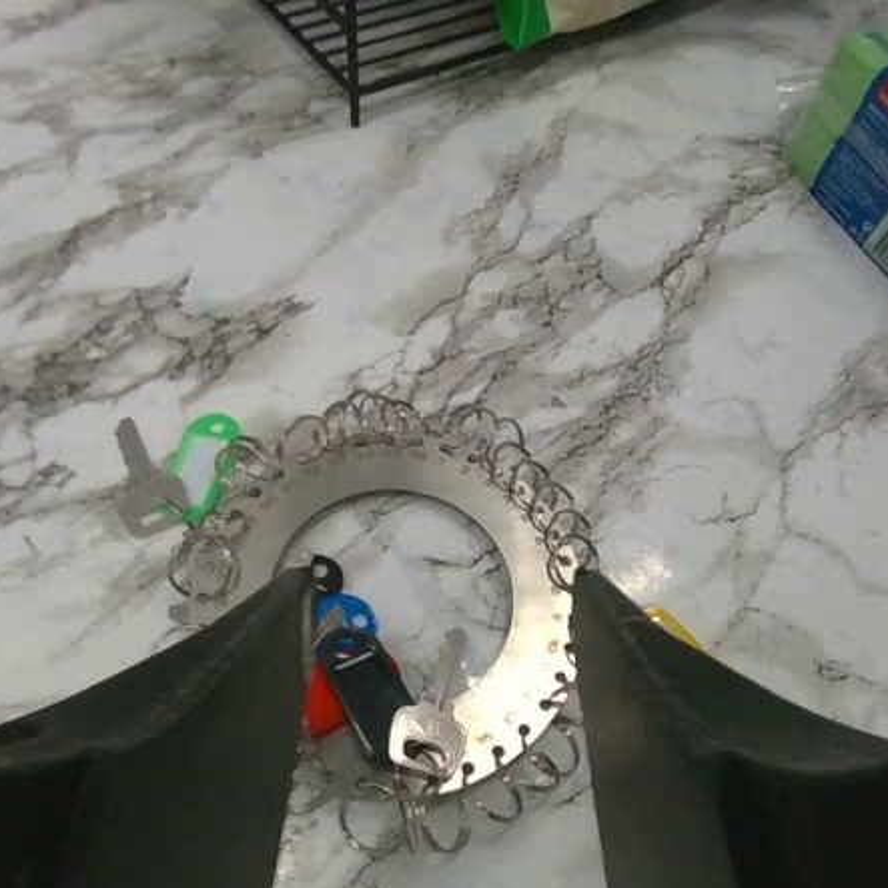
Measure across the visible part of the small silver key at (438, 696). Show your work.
Real size ≈ 5.2 cm
Edge pixels: (418, 772), (457, 631)
Apparent size = √((457 − 418)² + (772 − 631)²) = 146 px
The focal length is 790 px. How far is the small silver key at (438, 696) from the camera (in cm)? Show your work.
Depth = focal length × real size ÷ apparent size = 790 × 5.2 ÷ 146 = 28.1 cm
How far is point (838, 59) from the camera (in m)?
0.38
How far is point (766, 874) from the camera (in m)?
0.06
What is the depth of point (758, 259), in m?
0.39
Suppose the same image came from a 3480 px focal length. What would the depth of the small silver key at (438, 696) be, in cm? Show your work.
Depth = focal length × real size ÷ apparent size = 3480 × 5.2 ÷ 146 = 123.9 cm
